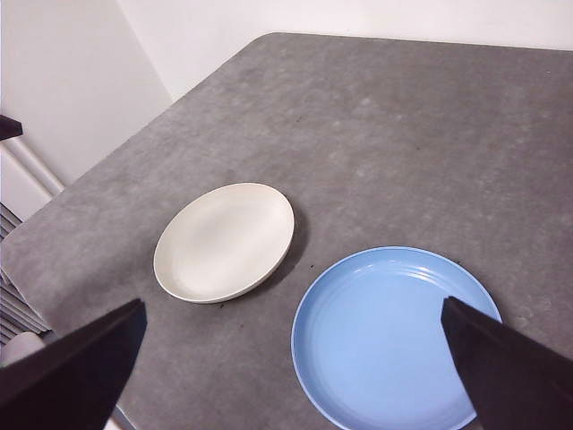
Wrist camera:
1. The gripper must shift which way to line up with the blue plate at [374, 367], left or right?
Right.
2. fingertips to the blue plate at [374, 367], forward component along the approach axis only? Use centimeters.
Approx. 21.0 cm.
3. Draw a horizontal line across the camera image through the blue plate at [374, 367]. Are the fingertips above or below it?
Above.
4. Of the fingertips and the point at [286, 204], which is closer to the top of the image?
The point at [286, 204].
